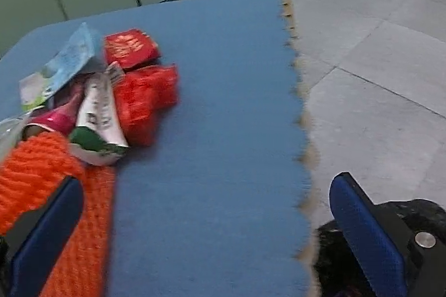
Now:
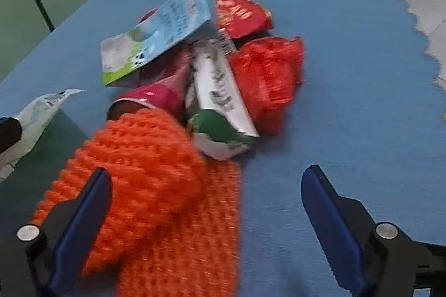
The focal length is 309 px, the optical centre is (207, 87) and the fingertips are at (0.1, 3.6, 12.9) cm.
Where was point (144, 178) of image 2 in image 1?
[41, 182]
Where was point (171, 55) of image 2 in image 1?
[69, 87]
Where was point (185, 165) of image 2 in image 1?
[69, 172]
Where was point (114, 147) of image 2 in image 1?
[23, 161]
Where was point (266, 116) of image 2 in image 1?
[136, 131]
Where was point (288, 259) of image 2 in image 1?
[149, 243]
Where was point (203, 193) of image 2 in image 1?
[83, 191]
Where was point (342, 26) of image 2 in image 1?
[221, 49]
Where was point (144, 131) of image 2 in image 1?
[43, 149]
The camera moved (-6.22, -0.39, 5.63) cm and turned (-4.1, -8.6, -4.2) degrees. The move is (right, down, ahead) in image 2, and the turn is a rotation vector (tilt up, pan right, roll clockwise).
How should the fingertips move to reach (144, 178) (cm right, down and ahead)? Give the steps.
Match in image 1: (41, 182)
Lens distortion: too large to triangulate
Depth ≈ 14.6 cm
Right of the camera ≈ -3.1 cm
Down from the camera ≈ 4.5 cm
Offset = (right, down, depth) - fingertips = (-3.1, 4.5, 14.6) - (0.1, 3.6, 12.9) = (-3.2, 0.9, 1.7) cm
If I closed now, would that point be between the fingertips? maybe
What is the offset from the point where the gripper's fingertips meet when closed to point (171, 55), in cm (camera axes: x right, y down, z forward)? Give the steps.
Match in image 1: (69, 87)
Lens distortion: too large to triangulate
Depth ≈ 24.8 cm
Right of the camera = (x - centre x) · depth / focal length = (171 - 207) · 24.8 / 309 = -2.9 cm
Down from the camera = (y - centre y) · depth / focal length = (55 - 87) · 24.8 / 309 = -2.6 cm
Offset = (right, down, depth) - fingertips = (-2.9, -2.6, 24.8) - (0.1, 3.6, 12.9) = (-3.0, -6.2, 11.9) cm
If I closed now, would that point be between the fingertips? no
